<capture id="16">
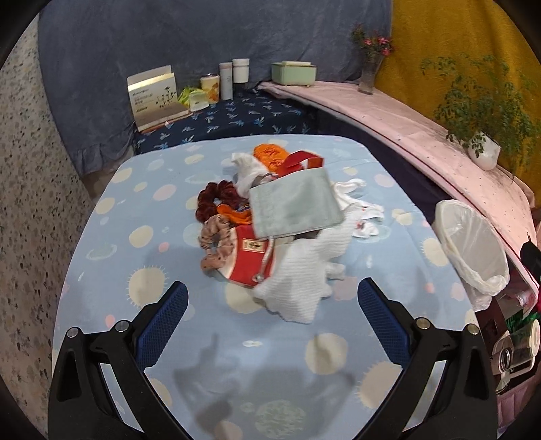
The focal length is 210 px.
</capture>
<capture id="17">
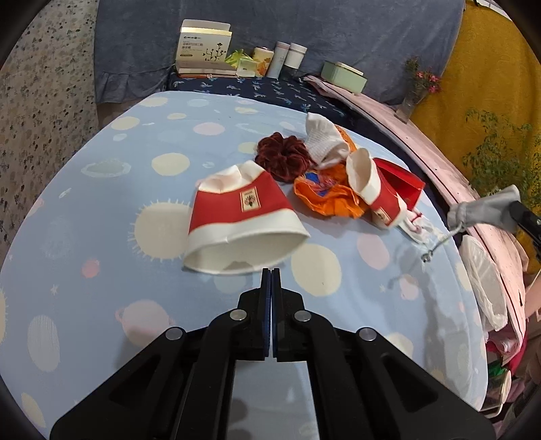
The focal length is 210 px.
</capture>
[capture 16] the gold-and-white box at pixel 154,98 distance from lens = 66.1 centimeters.
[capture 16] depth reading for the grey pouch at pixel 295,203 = 22.1 centimeters.
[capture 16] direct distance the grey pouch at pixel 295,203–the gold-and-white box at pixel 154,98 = 83.5 centimeters.
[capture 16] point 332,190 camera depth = 22.1 centimeters.
